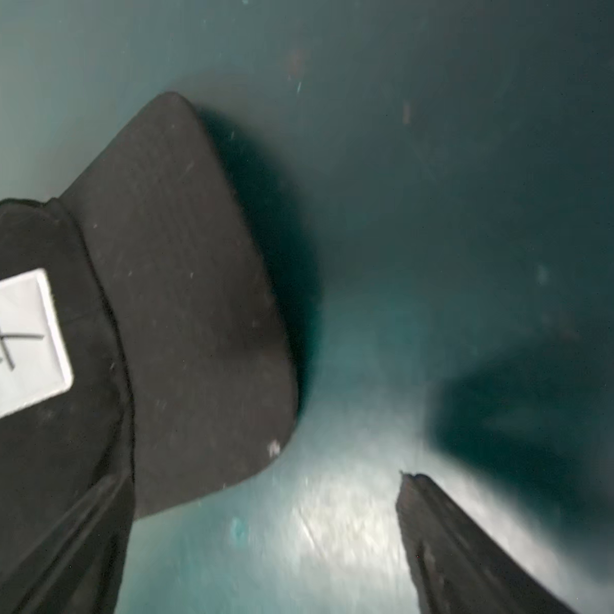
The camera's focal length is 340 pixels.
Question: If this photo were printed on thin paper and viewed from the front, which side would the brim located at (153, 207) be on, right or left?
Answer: Left

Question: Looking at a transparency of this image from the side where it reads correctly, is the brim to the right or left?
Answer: Left

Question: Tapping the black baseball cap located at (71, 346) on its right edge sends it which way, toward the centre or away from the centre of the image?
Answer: Away from the centre

